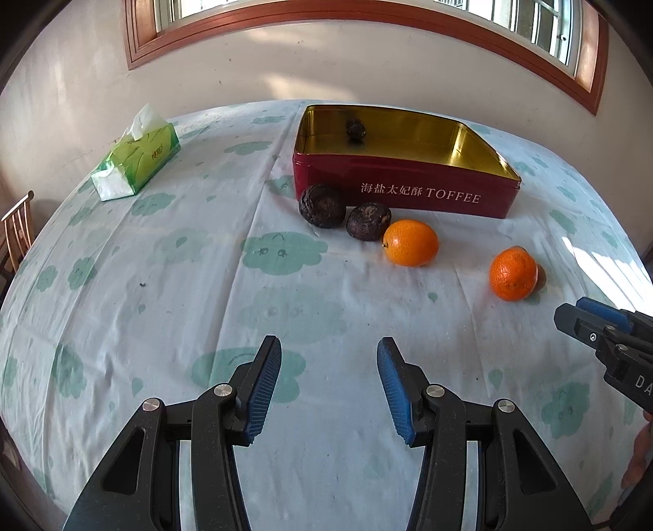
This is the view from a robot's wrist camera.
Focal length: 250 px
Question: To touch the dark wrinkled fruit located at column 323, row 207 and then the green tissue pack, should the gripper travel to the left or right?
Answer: left

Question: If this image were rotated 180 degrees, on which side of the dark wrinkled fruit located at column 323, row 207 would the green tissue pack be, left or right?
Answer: right

